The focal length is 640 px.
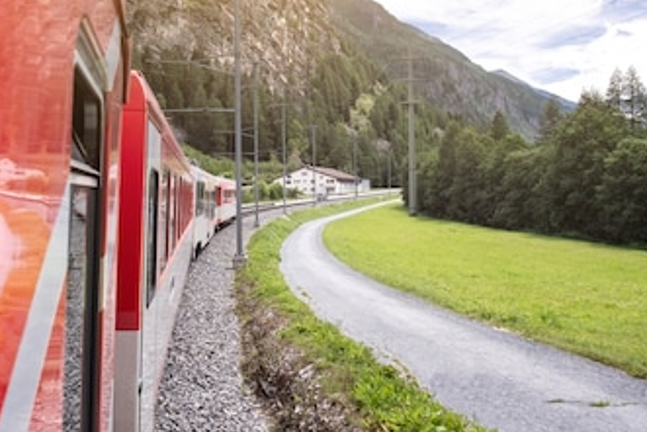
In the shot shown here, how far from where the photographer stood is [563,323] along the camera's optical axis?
13.5 m

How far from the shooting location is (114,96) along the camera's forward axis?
9.97 ft

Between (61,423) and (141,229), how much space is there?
2777 millimetres

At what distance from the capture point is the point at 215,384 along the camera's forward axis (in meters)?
9.84

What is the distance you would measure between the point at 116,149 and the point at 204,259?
69.2 feet

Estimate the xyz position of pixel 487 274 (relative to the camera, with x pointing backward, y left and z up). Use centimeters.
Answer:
(-2301, -587, -208)

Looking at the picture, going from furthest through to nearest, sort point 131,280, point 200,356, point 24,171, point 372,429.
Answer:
point 200,356 > point 372,429 > point 131,280 > point 24,171

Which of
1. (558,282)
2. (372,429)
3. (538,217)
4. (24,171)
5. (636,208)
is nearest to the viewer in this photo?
(24,171)

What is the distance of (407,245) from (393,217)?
24.2 m

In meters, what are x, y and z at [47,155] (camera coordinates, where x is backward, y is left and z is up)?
(-1.46, 0.62, 0.14)

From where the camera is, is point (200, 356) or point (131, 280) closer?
point (131, 280)

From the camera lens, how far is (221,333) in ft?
42.8

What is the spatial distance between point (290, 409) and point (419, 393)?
1.80m

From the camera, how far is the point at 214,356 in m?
11.3

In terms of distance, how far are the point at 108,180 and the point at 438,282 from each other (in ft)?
56.8

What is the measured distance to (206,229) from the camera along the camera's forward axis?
2506 centimetres

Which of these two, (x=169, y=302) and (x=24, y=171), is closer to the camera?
(x=24, y=171)

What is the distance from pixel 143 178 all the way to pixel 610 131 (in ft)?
159

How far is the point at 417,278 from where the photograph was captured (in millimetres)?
20086

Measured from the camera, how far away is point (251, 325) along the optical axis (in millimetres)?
13420

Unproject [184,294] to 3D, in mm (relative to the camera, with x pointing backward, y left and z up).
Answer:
(-16503, 3523, -1975)

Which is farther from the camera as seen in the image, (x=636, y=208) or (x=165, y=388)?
(x=636, y=208)

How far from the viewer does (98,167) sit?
2.79 meters
